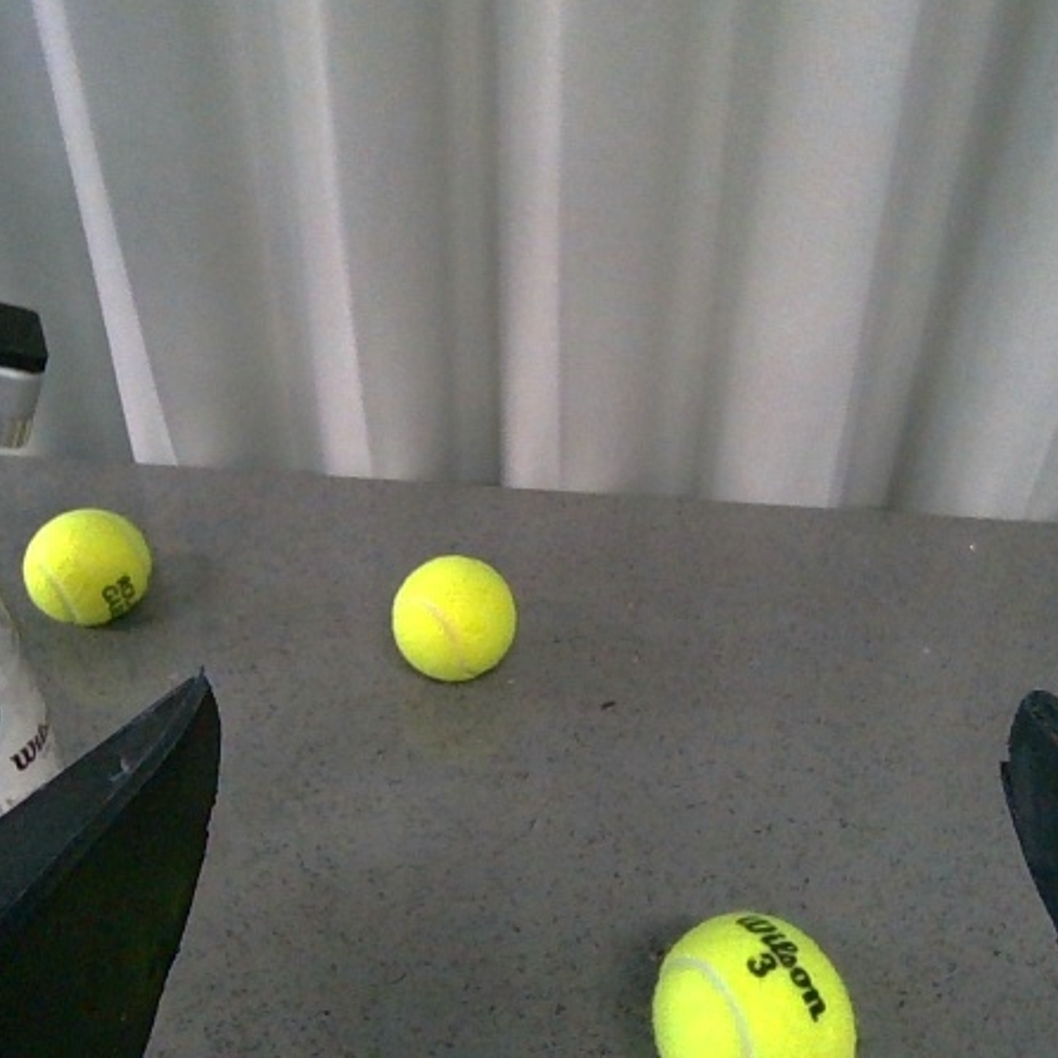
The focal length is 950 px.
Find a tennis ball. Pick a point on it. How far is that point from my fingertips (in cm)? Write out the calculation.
Where the fingertips would meet: pixel (594, 712), depth ≈ 10.0 cm
Tennis ball: pixel (748, 988), depth ≈ 30.4 cm
Forward = object depth - fingertip depth = 30.4 - 10.0 = 20.4 cm
Right of the fingertips ≈ 6.6 cm
Down from the fingertips ≈ 13.6 cm
Total distance = sqrt(forward^2 + right^2 + down^2) = sqrt(20.4^2 + 6.6^2 + 13.6^2) = 25.4 cm
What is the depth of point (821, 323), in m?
0.628
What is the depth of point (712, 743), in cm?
48.5
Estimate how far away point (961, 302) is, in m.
0.648
